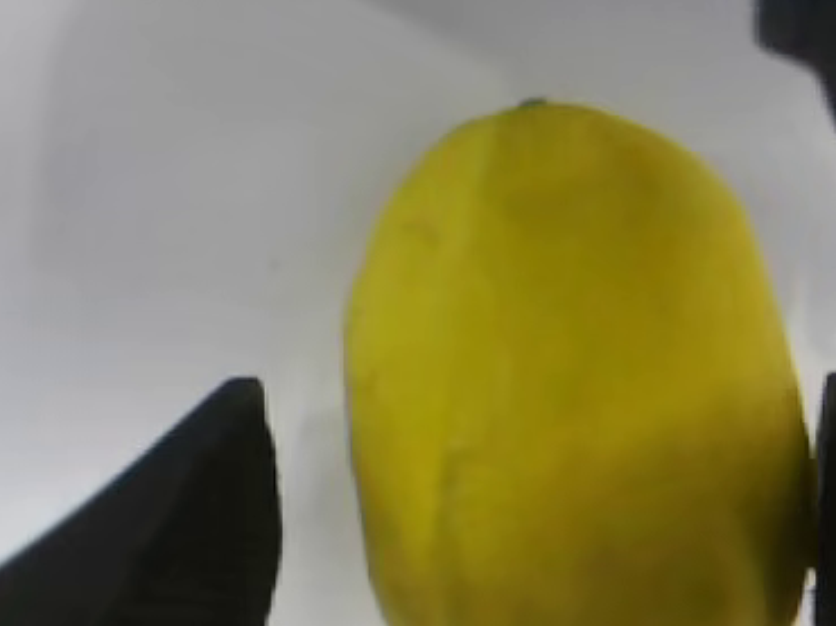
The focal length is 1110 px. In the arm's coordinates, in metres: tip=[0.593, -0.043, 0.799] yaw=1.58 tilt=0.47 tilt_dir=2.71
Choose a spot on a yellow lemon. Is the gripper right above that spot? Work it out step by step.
Yellow lemon: pixel (570, 441)
Spot straight below the gripper: (541, 451)
Error right in the image ≈ -0.001 m
Error up in the image ≈ 0.005 m
Image right, in the arm's axes = (cos(yaw), sin(yaw)) = (cos(1.58), sin(1.58)) = (-0.009, 1.000)
Image up, in the arm's axes = (-sin(yaw), cos(yaw)) = (-1.000, -0.009)
Move = error right * image right + error up * image up = -0.001 * (-0.009, 1.000) + 0.005 * (-1.000, -0.009) = (-0.005, -0.001) m
New position = tip + move = (0.593, -0.043) + (-0.005, -0.001) = (0.588, -0.044) m
Length of the move = sqrt((-0.005)^2 + (-0.001)^2) = 0.005 m
Lined up (within 0.02 m)? 0.005 < 0.02, so yes
